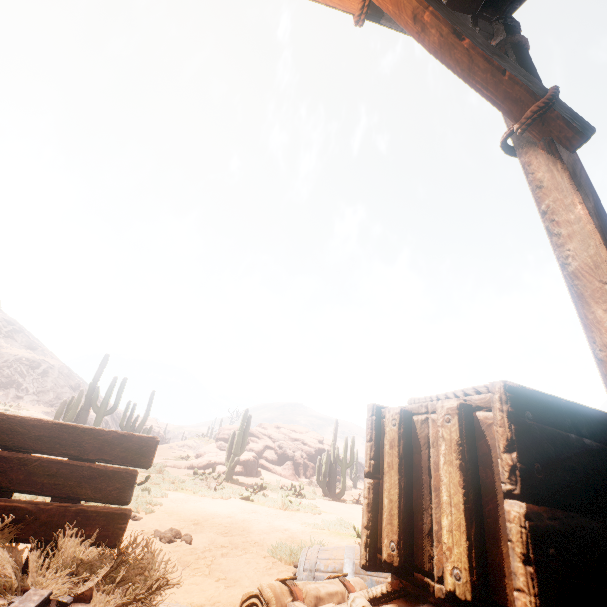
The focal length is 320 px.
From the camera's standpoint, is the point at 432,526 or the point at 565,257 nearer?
the point at 432,526

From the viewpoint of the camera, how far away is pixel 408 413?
1.21 meters

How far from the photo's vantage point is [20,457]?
189 cm

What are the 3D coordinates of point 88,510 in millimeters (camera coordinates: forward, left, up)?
(1873, 1269, -1224)

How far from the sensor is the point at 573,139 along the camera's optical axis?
2.01 metres

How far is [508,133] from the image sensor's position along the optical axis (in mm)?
2349

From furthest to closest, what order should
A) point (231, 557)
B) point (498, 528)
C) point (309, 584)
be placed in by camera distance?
1. point (231, 557)
2. point (309, 584)
3. point (498, 528)

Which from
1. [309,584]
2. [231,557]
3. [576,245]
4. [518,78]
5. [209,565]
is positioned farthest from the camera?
[231,557]

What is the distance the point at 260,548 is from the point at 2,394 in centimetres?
4664

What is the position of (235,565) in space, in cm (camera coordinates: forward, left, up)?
(413, 89, -343)

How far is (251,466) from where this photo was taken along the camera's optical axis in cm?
2198

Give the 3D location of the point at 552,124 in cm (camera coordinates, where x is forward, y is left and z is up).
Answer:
(205, -159, 114)

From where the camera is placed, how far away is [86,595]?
1.66 meters

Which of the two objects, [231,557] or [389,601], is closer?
[389,601]

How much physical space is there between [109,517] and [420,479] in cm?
187

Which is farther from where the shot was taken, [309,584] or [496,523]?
[309,584]

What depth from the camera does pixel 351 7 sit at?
8.58ft

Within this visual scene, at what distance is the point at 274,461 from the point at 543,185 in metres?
28.6

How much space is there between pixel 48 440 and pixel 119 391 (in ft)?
65.4

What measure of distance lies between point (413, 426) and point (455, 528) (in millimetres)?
360

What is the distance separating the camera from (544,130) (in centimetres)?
209

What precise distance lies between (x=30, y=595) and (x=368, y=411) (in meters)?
1.66

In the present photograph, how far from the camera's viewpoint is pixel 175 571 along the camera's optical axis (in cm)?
362
